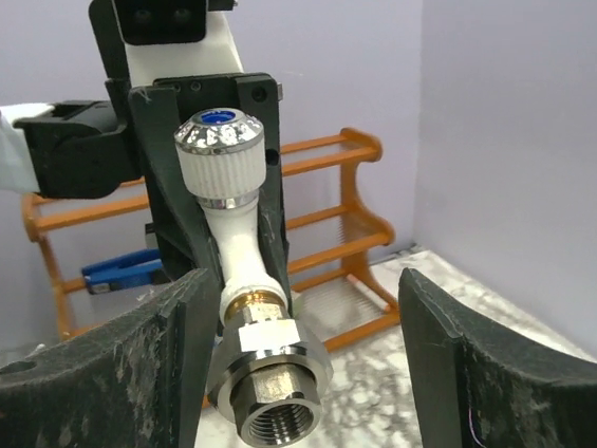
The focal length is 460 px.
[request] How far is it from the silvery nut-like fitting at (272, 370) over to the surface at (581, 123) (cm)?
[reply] About 65.4 cm apart.
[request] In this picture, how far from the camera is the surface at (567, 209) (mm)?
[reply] I'd say 674 mm.
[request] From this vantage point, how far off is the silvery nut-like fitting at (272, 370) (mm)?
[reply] The depth is 144 mm.
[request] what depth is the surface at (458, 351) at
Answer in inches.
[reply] Somewhere near 3.2 in.
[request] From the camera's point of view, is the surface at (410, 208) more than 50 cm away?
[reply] Yes
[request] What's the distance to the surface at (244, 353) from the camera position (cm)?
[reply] Roughly 14.5 cm from the viewpoint.
